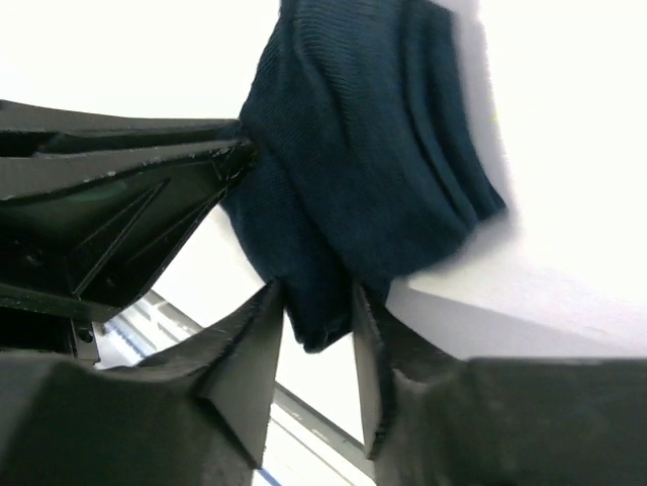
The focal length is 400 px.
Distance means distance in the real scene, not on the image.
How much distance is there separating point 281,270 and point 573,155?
0.097m

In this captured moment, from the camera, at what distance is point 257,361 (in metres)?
0.110

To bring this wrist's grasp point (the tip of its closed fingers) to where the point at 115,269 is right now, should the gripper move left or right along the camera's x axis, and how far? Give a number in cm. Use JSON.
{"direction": "left", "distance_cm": 7.5}

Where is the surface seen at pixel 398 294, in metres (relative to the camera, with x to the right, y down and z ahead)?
(0.024, 0.019, 0.142)

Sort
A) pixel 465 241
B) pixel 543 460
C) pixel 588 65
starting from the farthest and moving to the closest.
pixel 465 241 > pixel 588 65 > pixel 543 460

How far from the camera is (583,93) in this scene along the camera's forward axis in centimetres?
8.8

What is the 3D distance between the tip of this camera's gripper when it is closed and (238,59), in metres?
0.098

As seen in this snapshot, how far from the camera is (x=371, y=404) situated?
0.320 ft

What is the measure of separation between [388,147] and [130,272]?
10.6 cm

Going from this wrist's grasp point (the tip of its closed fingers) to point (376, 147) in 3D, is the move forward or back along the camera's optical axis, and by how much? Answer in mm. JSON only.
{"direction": "back", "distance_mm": 36}

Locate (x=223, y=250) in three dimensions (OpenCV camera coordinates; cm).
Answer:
(-5.8, 0.5, 21.4)

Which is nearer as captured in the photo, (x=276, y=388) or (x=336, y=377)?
(x=336, y=377)

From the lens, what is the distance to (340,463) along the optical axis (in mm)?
198

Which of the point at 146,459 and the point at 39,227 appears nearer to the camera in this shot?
the point at 146,459

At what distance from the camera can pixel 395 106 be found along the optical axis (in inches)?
4.23

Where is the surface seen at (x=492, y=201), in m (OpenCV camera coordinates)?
(0.043, -0.010, 0.106)

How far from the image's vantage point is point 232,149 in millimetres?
138

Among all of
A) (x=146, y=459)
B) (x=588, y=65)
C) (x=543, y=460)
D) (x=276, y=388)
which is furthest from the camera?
(x=276, y=388)

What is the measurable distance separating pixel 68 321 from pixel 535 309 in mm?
152

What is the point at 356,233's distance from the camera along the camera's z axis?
0.426 feet

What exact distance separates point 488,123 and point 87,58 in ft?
0.866

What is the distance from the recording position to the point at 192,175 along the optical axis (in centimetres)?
13.7

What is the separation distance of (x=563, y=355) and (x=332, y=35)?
0.356 feet

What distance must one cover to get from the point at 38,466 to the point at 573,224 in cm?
10.9

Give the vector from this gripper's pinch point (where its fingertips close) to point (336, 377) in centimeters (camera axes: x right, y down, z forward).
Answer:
(0.7, 4.3, 3.1)

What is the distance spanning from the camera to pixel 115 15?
214mm

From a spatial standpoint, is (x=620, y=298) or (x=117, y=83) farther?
(x=117, y=83)
